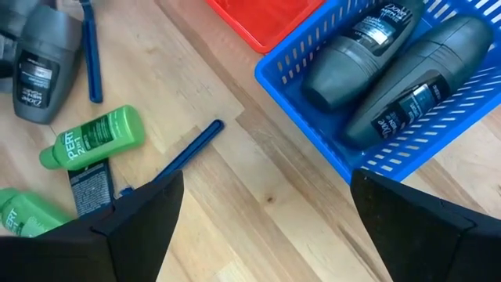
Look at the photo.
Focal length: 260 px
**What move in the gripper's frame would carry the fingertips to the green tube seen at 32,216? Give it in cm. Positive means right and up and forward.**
-20.9, -9.1, +9.5

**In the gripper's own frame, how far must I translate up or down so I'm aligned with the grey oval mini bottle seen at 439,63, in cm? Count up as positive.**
+4.5

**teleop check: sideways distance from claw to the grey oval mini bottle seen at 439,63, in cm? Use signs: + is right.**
+11.1

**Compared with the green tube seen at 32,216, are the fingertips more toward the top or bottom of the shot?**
top

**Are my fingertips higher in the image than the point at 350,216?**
yes

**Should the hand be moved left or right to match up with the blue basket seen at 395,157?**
right

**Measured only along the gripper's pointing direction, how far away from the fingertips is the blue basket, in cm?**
6.0

